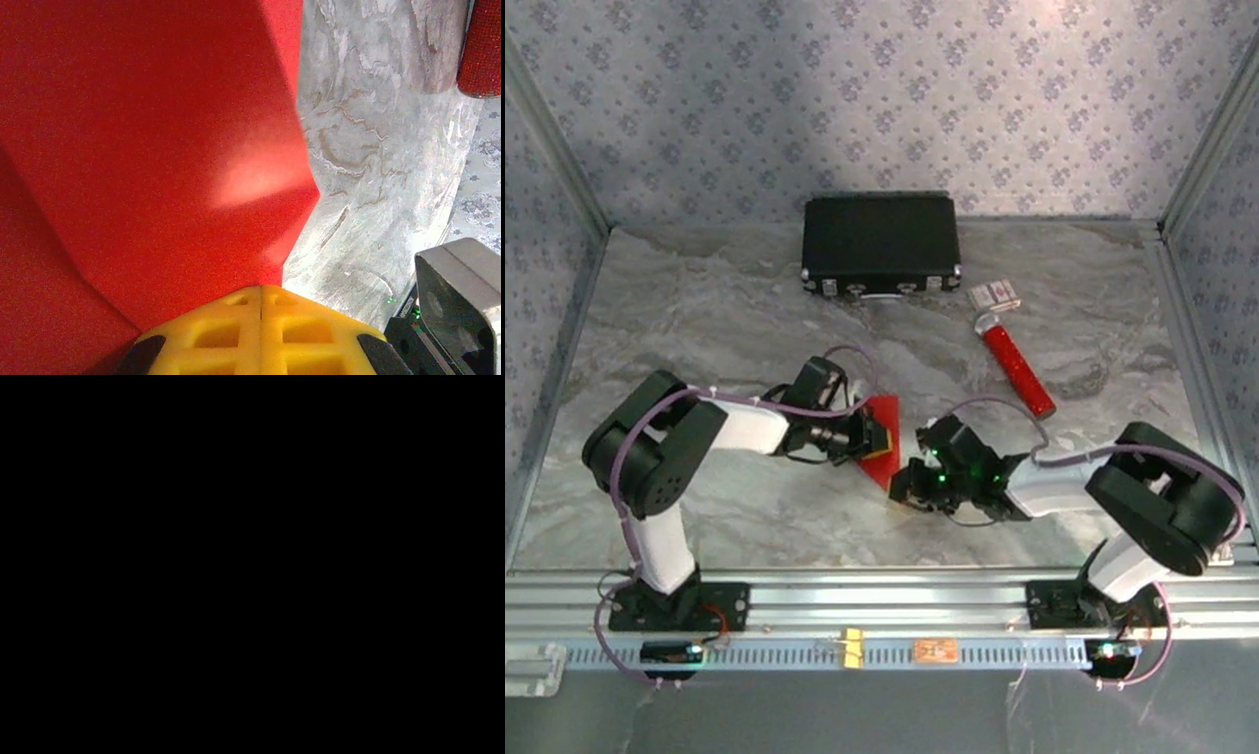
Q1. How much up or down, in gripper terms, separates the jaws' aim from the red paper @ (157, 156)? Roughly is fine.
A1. Moving 2 inches up aligns it.

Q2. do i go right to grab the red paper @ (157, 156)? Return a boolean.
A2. false

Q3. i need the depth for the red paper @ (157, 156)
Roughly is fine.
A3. Somewhere near 2 inches.

